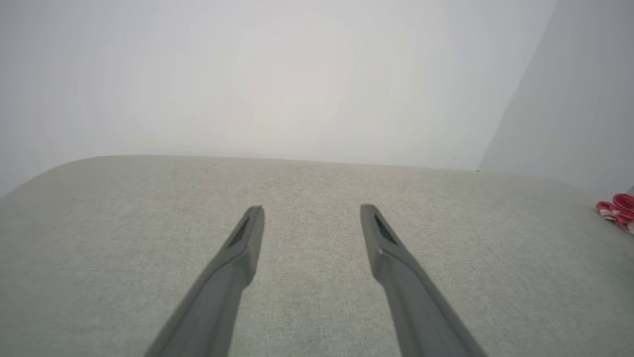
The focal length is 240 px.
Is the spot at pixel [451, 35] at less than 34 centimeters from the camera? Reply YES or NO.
NO

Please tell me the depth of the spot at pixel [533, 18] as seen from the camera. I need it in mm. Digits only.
551

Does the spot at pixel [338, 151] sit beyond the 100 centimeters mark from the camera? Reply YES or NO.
NO

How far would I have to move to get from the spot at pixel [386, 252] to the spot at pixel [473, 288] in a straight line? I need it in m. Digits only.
0.223

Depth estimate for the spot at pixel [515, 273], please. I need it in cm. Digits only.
25.3

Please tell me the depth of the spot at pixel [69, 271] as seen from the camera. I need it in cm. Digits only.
20.3

